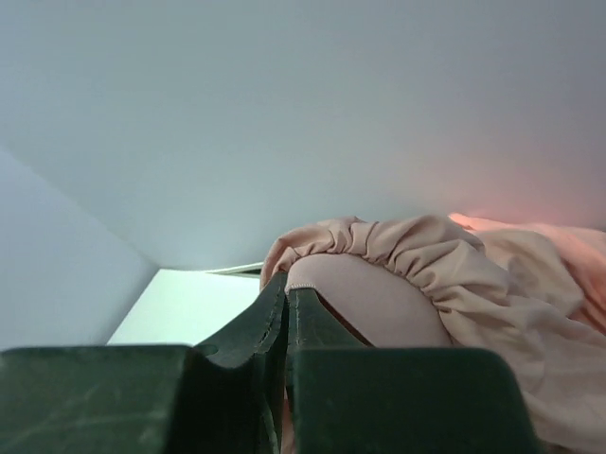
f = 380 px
What distance separates the point at (42, 155) from the camera?

Roughly 82.8 cm

Is it the case that the point at (561, 147) is closer to the camera than the point at (581, 36)? True or false?

False

Distance of the point at (209, 202) from the lens?

Roughly 74.7 cm

